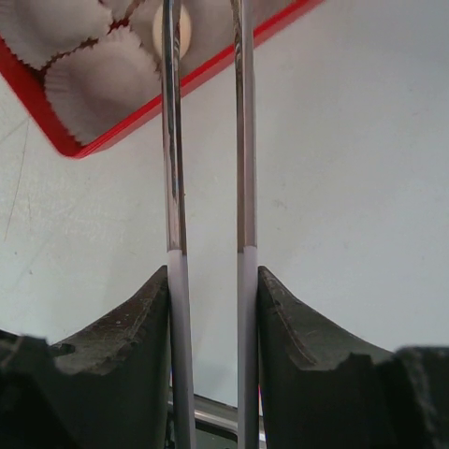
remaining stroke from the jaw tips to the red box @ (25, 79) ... 20.0 centimetres
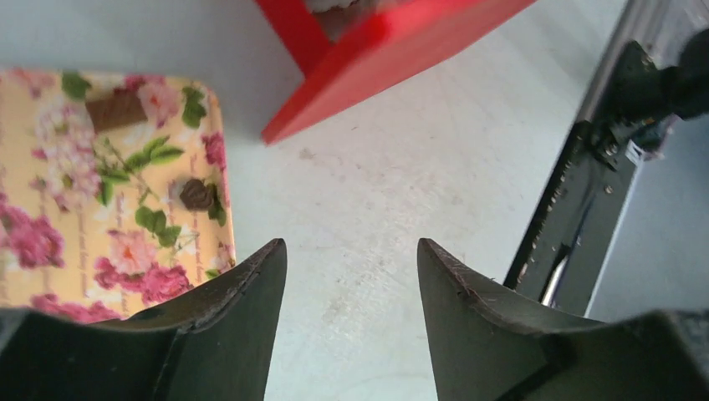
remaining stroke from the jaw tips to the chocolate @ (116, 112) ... 14.0 centimetres
